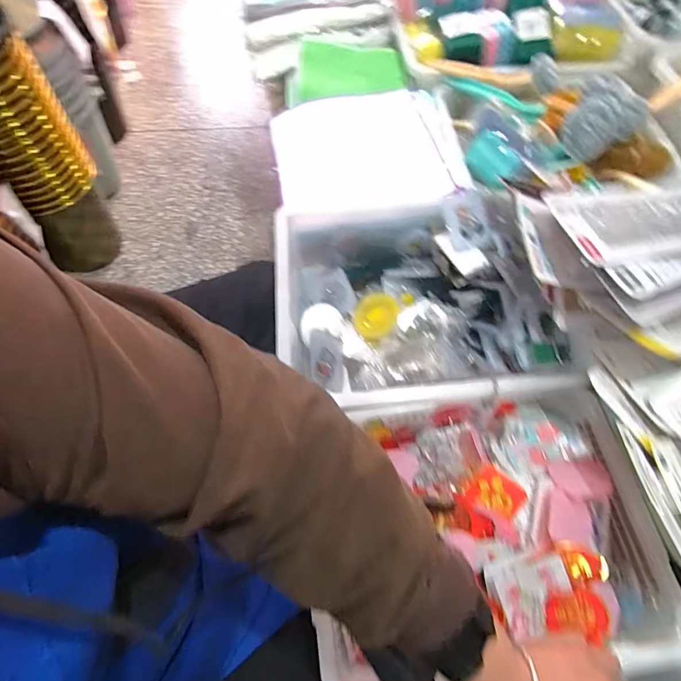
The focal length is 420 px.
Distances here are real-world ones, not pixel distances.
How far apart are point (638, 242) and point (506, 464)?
1.017 feet

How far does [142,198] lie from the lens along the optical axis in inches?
54.36

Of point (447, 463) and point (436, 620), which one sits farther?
point (447, 463)

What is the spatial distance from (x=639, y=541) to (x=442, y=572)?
358 millimetres

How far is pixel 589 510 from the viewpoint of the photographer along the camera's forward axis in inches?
19.14

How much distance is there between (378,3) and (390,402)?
84.7cm

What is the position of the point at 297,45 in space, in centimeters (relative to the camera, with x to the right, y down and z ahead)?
(-9.0, -62.2, 88.4)

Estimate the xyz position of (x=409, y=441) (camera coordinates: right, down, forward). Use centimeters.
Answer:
(9.0, 13.1, 54.5)

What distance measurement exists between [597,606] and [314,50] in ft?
3.372

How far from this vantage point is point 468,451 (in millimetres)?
544

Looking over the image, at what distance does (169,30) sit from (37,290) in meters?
2.177

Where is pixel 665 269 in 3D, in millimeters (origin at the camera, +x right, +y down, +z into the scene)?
(380, -83, 491)

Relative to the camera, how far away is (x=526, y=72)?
0.788m

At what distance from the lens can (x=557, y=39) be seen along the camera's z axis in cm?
82.7

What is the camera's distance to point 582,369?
0.511m

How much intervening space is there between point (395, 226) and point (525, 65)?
19.19 inches

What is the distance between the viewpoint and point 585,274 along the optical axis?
0.518 meters

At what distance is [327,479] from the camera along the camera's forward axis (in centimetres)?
23.2

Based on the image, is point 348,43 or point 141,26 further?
point 141,26

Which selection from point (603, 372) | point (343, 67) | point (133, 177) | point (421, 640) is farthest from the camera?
point (133, 177)

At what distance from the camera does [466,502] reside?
521 mm

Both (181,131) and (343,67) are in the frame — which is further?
(181,131)

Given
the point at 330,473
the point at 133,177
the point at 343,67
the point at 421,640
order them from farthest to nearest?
the point at 133,177
the point at 343,67
the point at 421,640
the point at 330,473
